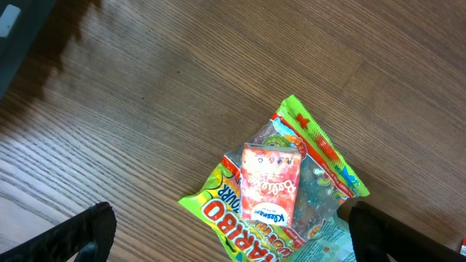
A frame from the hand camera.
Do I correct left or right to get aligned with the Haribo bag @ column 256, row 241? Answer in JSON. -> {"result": "right"}
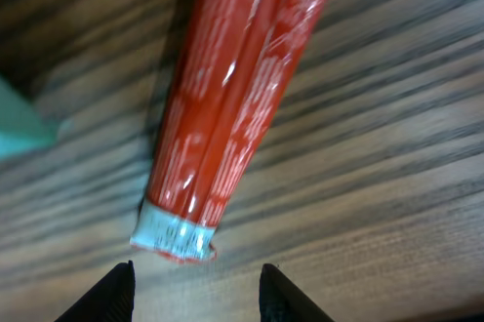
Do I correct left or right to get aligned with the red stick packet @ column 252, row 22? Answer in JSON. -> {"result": "right"}
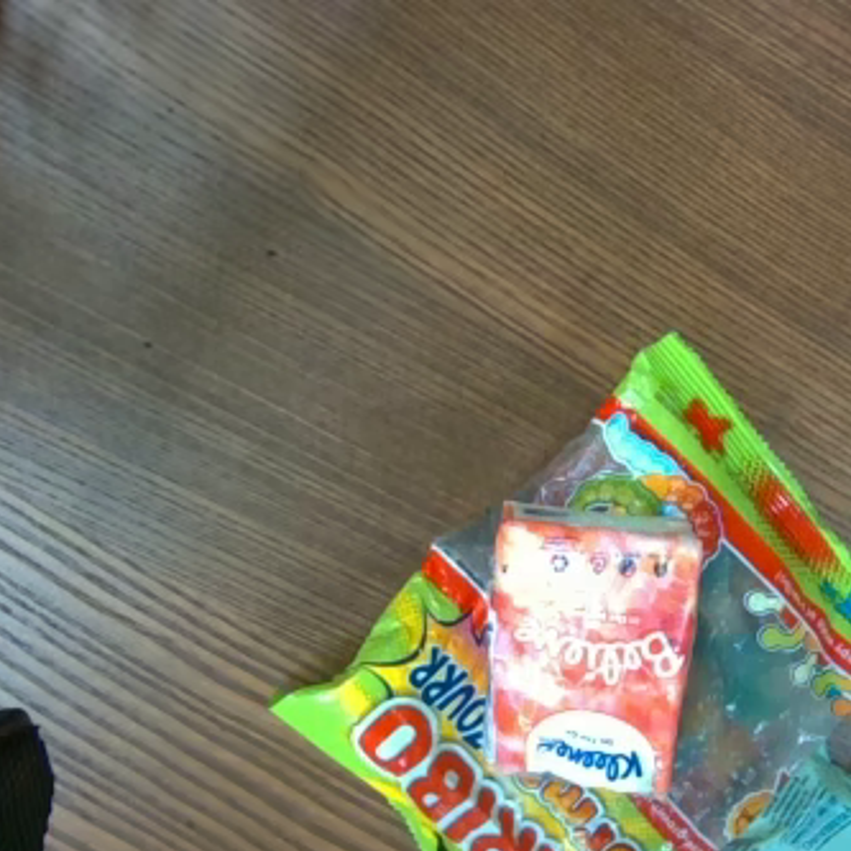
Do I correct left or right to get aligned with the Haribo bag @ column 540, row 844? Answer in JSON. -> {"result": "right"}
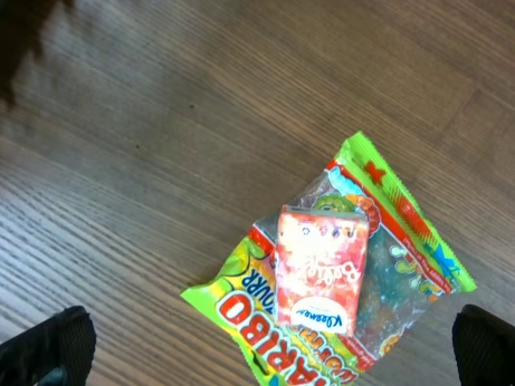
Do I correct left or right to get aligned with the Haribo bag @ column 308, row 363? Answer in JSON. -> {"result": "right"}
